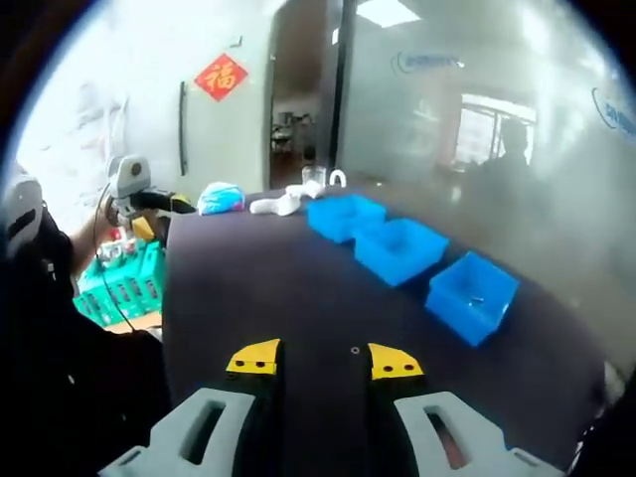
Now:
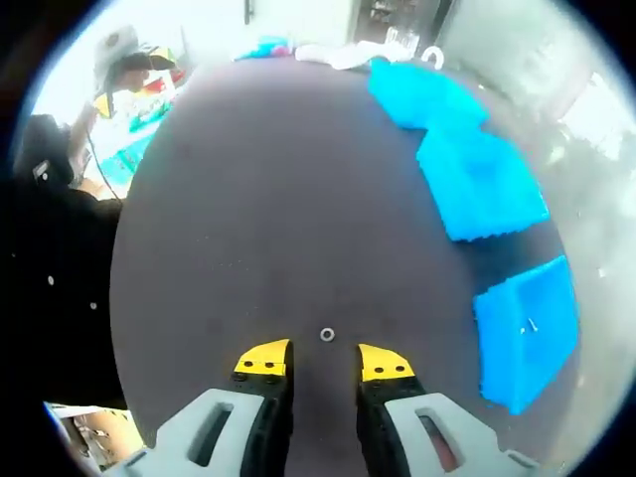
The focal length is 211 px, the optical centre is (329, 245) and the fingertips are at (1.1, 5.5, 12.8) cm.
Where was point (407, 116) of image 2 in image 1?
[339, 234]
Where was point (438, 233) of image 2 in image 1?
[384, 288]
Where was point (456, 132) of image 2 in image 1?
[372, 230]
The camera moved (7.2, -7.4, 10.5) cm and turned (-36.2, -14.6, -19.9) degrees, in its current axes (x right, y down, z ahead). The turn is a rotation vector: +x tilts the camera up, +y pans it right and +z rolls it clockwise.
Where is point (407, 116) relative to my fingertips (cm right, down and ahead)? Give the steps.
In image 1: (339, 234)
Lens distortion: too large to triangulate
Depth by eye ~ 21.0 cm
Right of the camera ~ 9.6 cm
Down from the camera ~ -15.7 cm
Offset = (right, down, depth) - fingertips = (9.6, -15.7, 21.0) - (1.1, 5.5, 12.8) = (8.5, -21.2, 8.2) cm
Between the fingers? no
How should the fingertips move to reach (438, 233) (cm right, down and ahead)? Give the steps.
In image 1: (384, 288)
Lens distortion: too large to triangulate
Depth by eye ~ 17.7 cm
Right of the camera ~ 10.1 cm
Down from the camera ~ -1.1 cm
Offset = (right, down, depth) - fingertips = (10.1, -1.1, 17.7) - (1.1, 5.5, 12.8) = (9.0, -6.6, 4.9) cm
Between the fingers? no
